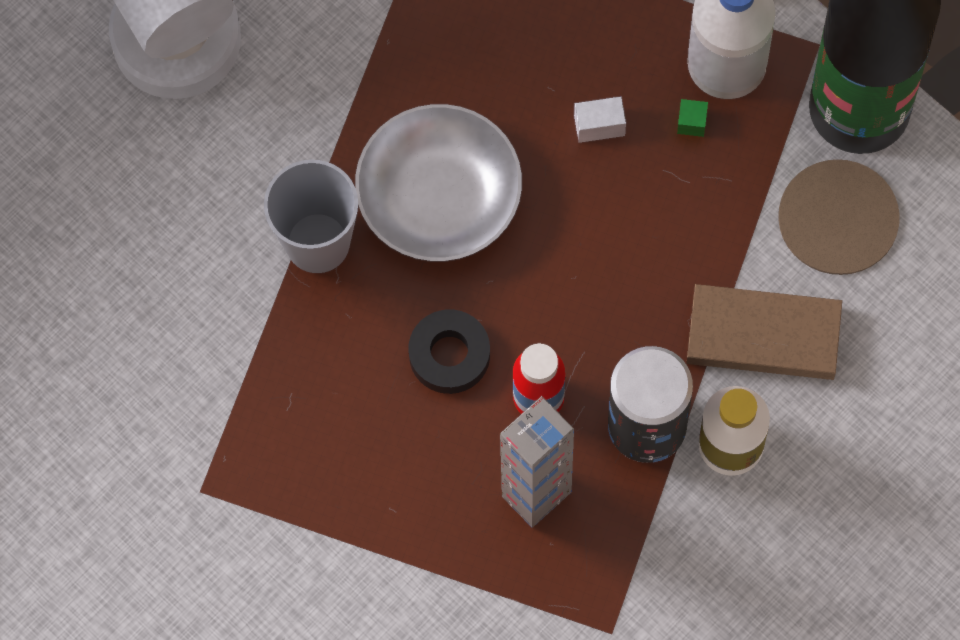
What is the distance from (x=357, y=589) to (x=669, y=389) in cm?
31.3

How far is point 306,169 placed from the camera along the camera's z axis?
116.39 inches

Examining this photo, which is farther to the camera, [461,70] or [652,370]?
[461,70]

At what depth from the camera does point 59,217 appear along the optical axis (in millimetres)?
3040

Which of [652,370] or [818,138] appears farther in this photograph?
[818,138]

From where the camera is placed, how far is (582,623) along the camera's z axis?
2925mm

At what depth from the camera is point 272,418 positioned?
9.784 ft

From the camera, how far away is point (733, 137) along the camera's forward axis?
3.053m

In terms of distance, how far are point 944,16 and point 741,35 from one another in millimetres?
873

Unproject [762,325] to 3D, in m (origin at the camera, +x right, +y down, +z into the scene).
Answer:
(0.237, 0.005, 2.980)

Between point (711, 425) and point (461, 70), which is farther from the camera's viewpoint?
point (461, 70)

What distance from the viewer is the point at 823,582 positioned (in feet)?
9.623

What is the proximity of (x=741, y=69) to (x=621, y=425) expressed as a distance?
334 mm

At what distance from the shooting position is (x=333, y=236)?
3026 millimetres

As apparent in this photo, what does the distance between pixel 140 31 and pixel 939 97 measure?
43.81 inches

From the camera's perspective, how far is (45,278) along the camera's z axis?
119.04 inches

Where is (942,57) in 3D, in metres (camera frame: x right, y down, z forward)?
(0.489, -0.277, 3.760)
